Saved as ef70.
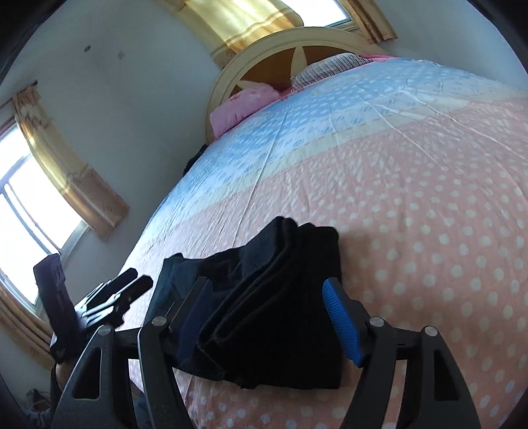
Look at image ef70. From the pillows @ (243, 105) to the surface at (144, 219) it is 128.6 centimetres.
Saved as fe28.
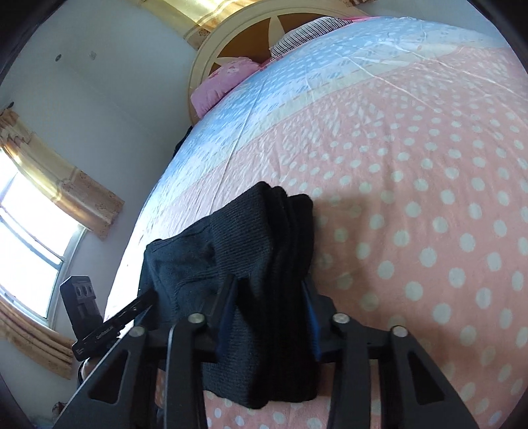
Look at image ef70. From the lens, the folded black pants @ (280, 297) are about 13.7 centimetres away.
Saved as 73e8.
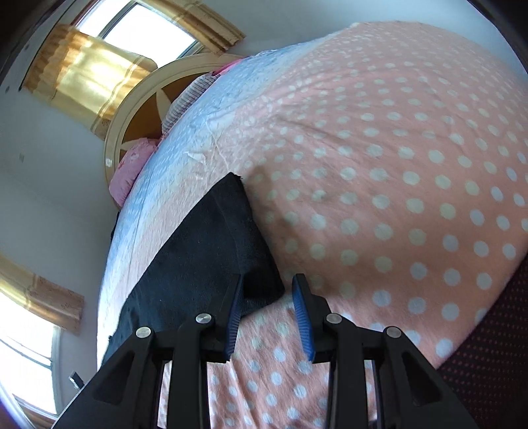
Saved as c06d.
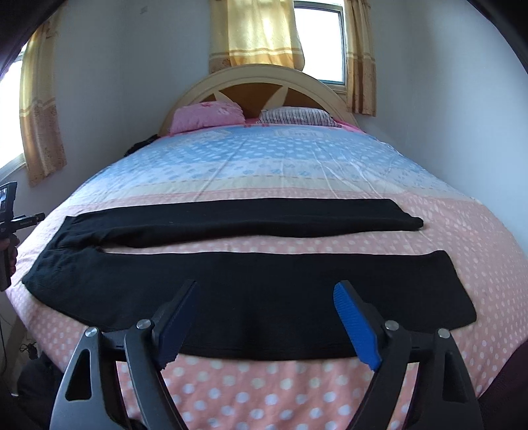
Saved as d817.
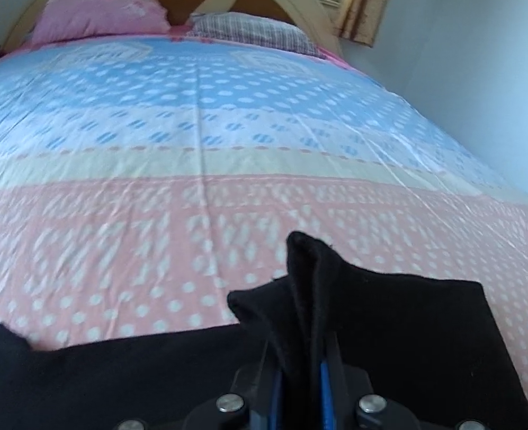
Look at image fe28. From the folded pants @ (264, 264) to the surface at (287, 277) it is 1.4 centimetres.
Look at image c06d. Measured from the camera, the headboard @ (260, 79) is 141.4 centimetres away.
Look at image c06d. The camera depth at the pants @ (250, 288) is 20.8 centimetres.
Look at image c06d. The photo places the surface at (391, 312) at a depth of 16.9 centimetres.
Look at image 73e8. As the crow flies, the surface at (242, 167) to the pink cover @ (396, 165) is 15.1 centimetres.
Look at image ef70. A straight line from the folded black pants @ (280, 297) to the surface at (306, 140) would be 38.9 centimetres long.
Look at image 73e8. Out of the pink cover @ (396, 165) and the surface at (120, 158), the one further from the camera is the surface at (120, 158).
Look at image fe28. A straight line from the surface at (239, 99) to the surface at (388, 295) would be 90.2 centimetres long.
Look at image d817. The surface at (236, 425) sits 6.5 centimetres from the camera.
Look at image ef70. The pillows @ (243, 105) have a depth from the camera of 123.4 centimetres.
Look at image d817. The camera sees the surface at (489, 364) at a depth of 19.7 centimetres.
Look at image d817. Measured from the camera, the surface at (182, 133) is 43.9 centimetres away.
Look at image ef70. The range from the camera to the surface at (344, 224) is 19.6 centimetres.
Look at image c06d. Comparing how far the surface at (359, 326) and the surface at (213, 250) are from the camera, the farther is the surface at (213, 250).
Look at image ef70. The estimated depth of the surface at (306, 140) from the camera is 42.7 centimetres.
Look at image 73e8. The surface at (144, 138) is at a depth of 139.8 centimetres.
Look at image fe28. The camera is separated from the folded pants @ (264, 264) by 10.7 centimetres.
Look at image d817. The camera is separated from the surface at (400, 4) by 159.7 centimetres.
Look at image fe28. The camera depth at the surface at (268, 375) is 8.4 centimetres.
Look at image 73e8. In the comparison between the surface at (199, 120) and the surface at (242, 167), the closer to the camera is the surface at (242, 167).
